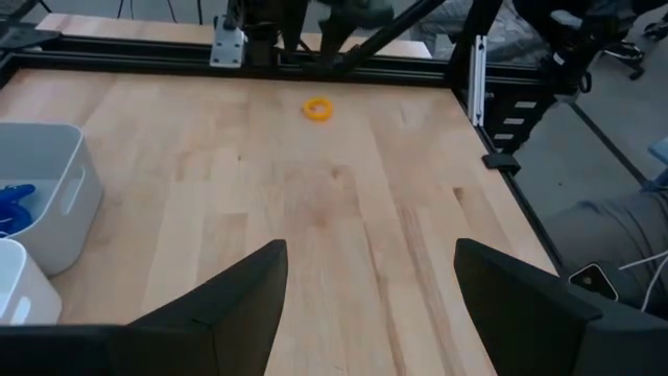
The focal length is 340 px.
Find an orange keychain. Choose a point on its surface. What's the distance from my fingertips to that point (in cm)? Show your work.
Where the fingertips would meet: at (368, 250), depth ~ 11.0 cm
Orange keychain: at (316, 103), depth ~ 55.3 cm
Forward = object depth - fingertip depth = 55.3 - 11.0 = 44.3 cm
Right of the fingertips ~ -4.3 cm
Down from the fingertips ~ -16.2 cm
Total distance = sqrt(forward**2 + right**2 + down**2) = sqrt(44.3**2 + (-4.3)**2 + (-16.2)**2) = 47.4 cm
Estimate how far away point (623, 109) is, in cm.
238.5
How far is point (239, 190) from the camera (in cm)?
41.8
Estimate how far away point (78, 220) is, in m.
0.33
